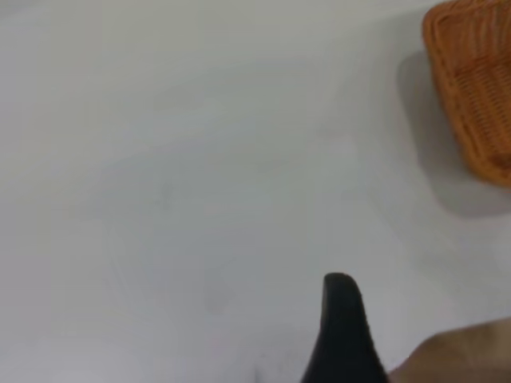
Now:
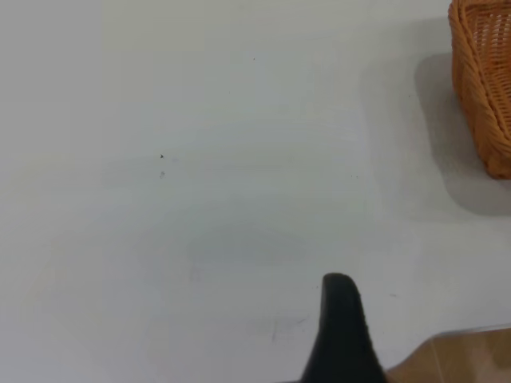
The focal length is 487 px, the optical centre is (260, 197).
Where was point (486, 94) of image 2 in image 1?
[462, 118]
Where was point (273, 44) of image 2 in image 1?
[256, 63]
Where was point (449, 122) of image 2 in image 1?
[432, 126]
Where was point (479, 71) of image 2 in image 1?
[454, 95]
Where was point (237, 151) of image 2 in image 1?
[235, 182]
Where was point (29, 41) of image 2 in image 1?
[21, 92]
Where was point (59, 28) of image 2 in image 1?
[47, 73]
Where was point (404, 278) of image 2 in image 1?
[400, 290]
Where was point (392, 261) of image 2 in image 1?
[388, 275]
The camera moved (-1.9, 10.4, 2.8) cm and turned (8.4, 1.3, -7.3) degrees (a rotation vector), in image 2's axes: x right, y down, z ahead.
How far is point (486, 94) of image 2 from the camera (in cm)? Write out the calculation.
Match in image 1: (462, 118)
Lens distortion: small
Without the rotation = (462, 118) rotated by (-8.4, -1.3, 7.3) degrees = (451, 215)
Disparity in y = 215 - 94 = 121 px
Pixels from centre = 215 - 197 = 18 px
Depth = (focal length * move down - pixels from centre * move ahead) / disparity = (487 * 10.4 - 18 * 2.8) / 121 = (5064.8 - 50.4) / 121 = 5014.4 / 121 = 41.4 cm
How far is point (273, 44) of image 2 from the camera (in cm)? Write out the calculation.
Match in image 1: (256, 63)
Lens distortion: small
Without the rotation = (256, 63) rotated by (-8.4, -1.3, 7.3) degrees = (257, 137)
Disparity in y = 137 - 44 = 93 px
Pixels from centre = 137 - 197 = -60 px
Depth = (focal length * move down - pixels from centre * move ahead) / disparity = (487 * 10.4 - (-60) * 2.8) / 93 = (5064.8 - (-168)) / 93 = 5232.8 / 93 = 56.3 cm
